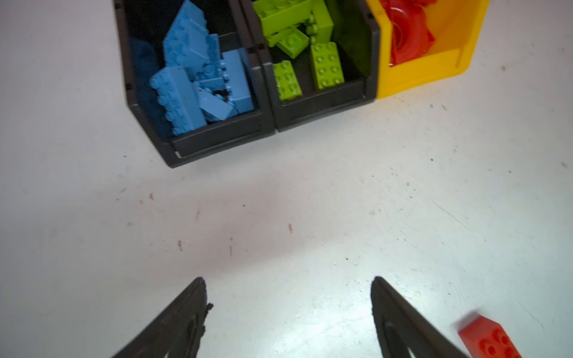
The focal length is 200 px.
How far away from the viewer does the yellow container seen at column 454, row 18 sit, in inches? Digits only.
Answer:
9.1
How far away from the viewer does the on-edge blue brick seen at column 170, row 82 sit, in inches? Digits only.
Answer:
8.0
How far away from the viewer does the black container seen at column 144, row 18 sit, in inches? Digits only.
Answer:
9.1
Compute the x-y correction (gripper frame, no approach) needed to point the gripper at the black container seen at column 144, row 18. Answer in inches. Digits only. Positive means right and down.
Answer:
[-6.4, -5.3]
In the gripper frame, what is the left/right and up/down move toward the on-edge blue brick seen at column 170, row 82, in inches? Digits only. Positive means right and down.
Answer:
[-4.6, -3.0]
